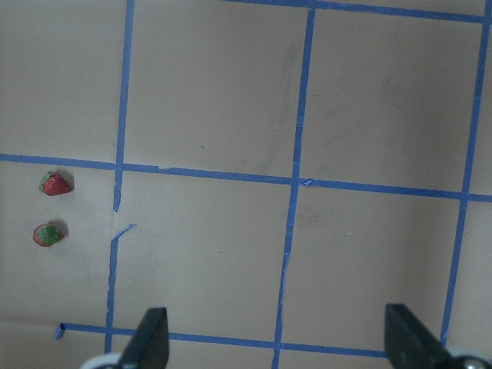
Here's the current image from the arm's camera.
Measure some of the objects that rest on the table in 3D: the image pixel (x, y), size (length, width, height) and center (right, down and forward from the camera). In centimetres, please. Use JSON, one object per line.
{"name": "red strawberry", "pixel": [52, 184], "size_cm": [3.4, 2.8, 2.9], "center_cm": [-25.7, -0.2, 48.0]}
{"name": "red strawberry", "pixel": [44, 235], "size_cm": [2.7, 2.5, 2.8], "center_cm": [-27.0, 6.8, 48.7]}

